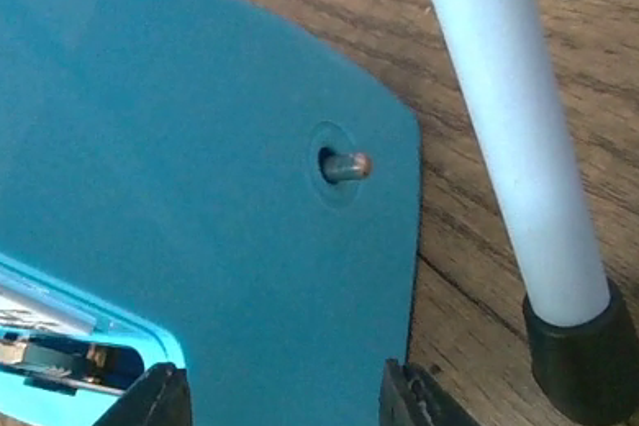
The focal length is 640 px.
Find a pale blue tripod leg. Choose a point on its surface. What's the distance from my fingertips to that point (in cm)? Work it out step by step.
Where the fingertips would meet: at (286, 402), depth ≈ 9.5 cm
Pale blue tripod leg: at (475, 25), depth ≈ 8.7 cm
Ahead = object depth - fingertip depth = 8.7 - 9.5 = -0.8 cm
Right of the fingertips ≈ 2.6 cm
Down from the fingertips ≈ -5.4 cm
Straight-line distance = √(ahead² + right² + down²) = √((-0.8)² + 2.6² + (-5.4)²) = 6.0 cm
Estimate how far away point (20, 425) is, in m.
0.244
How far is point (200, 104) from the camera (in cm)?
12.5
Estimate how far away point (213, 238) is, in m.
0.119
